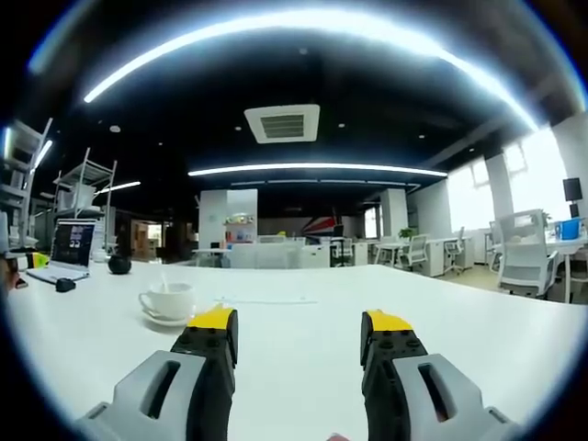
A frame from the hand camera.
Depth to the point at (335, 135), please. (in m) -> About 2.90 m.
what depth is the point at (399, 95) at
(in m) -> About 1.82 m.
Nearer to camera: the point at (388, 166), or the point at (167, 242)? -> The point at (388, 166).
